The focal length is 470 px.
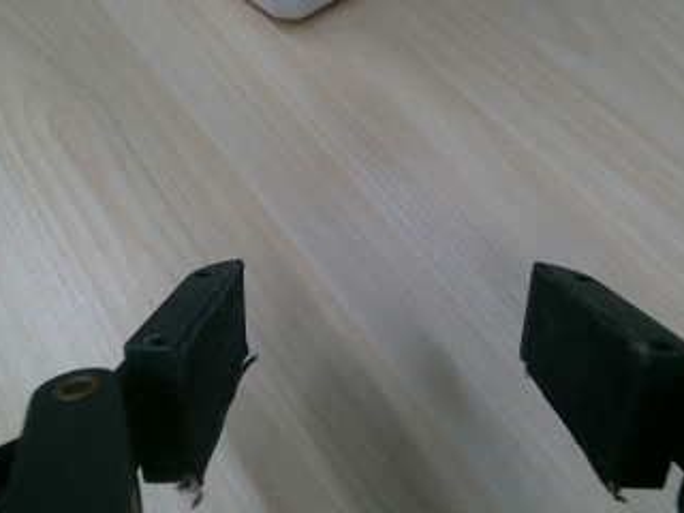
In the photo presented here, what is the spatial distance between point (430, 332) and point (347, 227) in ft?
0.13

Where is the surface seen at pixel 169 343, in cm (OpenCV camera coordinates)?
(-2.5, 1.3, 6.7)

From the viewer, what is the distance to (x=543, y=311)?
0.09 meters

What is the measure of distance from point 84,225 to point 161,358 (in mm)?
93

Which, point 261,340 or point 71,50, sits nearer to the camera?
point 261,340

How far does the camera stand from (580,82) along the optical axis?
16.7 centimetres

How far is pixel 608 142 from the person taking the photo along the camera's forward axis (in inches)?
6.25

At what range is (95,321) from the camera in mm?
129

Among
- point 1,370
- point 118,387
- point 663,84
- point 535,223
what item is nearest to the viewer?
point 118,387

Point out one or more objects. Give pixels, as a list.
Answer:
- box [291, 7]

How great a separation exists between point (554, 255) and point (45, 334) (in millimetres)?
150

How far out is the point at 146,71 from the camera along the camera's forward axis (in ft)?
0.52

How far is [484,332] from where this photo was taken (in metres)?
0.13

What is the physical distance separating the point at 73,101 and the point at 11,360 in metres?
0.09

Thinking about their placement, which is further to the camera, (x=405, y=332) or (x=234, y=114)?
(x=234, y=114)

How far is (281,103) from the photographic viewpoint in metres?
0.16

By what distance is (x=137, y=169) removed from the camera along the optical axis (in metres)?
0.15

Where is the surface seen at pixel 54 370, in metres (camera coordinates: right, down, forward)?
(-0.078, 0.031, 0.125)
